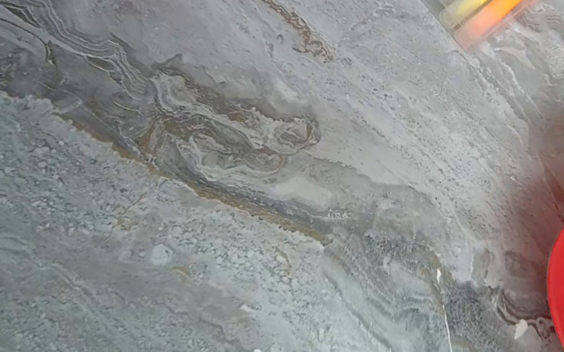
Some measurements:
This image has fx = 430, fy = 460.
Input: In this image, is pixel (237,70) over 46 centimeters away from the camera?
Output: No.
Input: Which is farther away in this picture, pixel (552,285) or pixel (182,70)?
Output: Pixel (182,70).
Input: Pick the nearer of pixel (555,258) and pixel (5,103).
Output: Pixel (555,258).
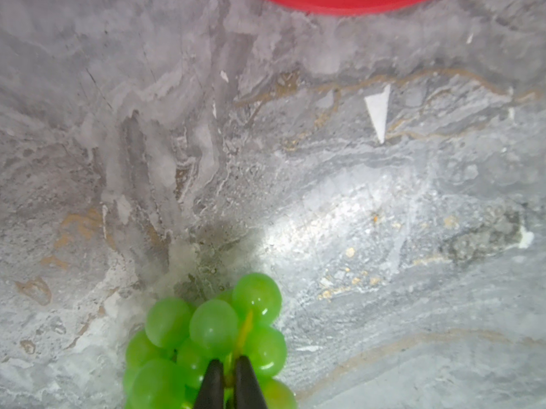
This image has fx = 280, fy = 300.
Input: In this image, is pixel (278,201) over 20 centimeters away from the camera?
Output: No.
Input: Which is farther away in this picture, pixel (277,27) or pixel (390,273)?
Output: Pixel (390,273).
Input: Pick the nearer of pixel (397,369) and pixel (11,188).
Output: Pixel (11,188).
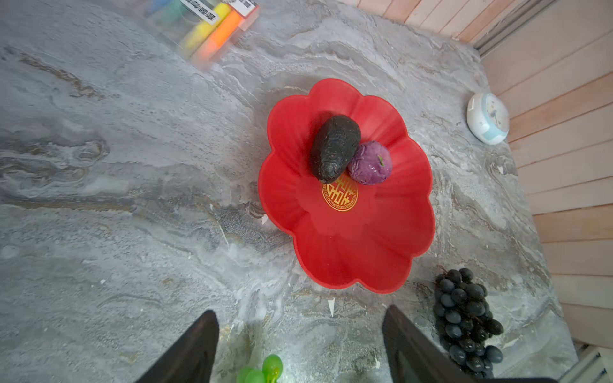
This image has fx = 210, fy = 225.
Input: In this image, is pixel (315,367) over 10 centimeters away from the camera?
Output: Yes.
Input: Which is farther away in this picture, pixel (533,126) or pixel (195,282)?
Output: Pixel (533,126).
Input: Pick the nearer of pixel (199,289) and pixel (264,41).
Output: Pixel (199,289).
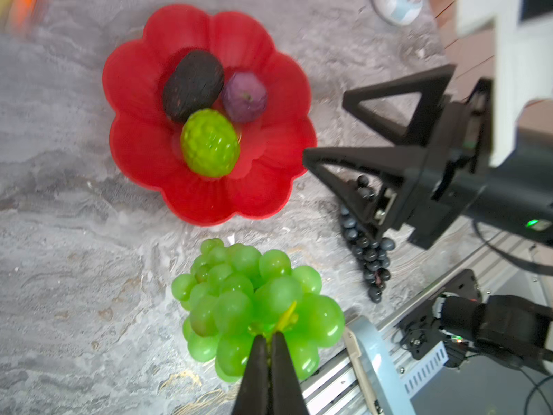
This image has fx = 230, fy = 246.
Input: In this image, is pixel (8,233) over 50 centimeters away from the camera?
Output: No.
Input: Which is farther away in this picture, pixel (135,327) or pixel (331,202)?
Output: Pixel (331,202).
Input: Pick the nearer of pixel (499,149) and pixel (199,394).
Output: Pixel (499,149).
